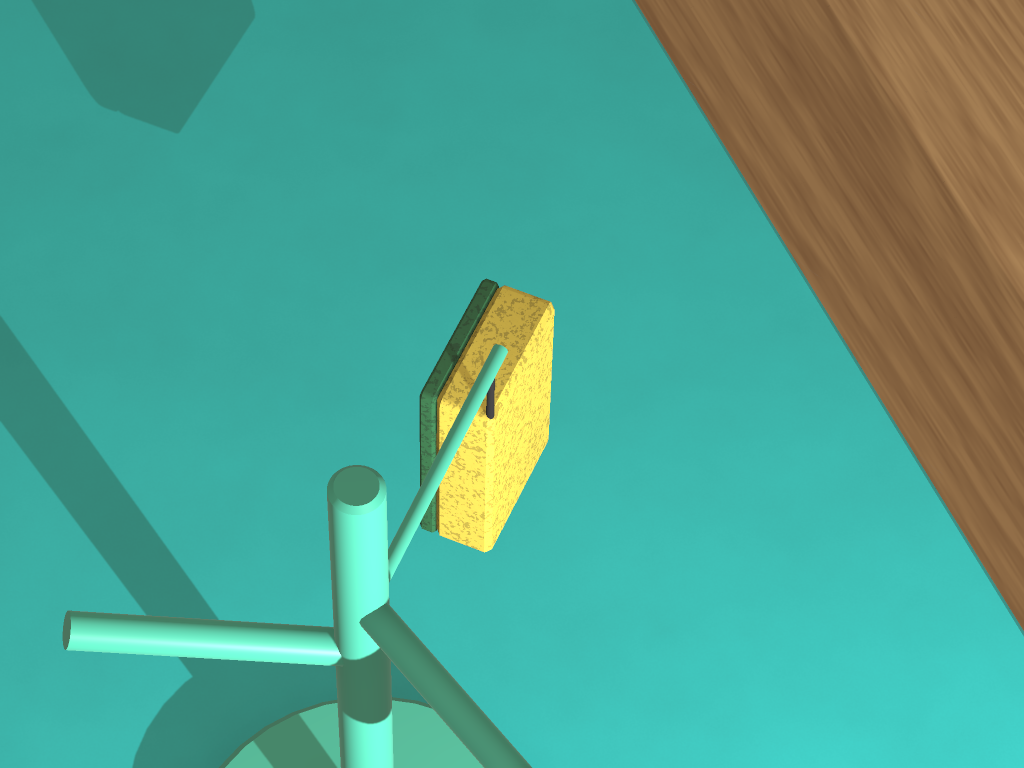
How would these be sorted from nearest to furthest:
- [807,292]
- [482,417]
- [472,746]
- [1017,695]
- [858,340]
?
[472,746] → [482,417] → [1017,695] → [807,292] → [858,340]

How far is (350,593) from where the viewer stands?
3.710 ft

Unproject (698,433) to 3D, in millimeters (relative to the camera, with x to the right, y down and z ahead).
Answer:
(73, 19, 1417)

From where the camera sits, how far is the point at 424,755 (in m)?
1.320

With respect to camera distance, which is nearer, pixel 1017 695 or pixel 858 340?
pixel 1017 695

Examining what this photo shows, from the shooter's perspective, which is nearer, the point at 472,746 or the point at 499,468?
the point at 472,746

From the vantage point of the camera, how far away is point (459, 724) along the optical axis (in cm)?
111.7

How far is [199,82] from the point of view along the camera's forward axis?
59.54 inches

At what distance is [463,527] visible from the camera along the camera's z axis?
129.3 cm

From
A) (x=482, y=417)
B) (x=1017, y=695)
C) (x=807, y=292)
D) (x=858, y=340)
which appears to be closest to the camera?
(x=482, y=417)

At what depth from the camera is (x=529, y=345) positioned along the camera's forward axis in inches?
49.24

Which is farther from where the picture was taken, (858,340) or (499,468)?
(858,340)

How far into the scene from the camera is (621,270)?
1.461 metres

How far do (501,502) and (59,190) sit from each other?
288mm

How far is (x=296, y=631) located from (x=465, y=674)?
20.0cm

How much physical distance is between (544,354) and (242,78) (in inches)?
11.63

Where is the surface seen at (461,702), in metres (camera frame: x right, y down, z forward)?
(-0.016, 0.098, 1.119)

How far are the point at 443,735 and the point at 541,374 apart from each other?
143 mm

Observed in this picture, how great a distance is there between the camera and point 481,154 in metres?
1.493

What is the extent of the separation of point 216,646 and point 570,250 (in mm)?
360

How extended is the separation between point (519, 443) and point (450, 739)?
0.387ft

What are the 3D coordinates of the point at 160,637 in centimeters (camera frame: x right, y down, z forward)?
(-11.1, 8.0, 114.8)

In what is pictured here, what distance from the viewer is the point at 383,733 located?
1209 mm
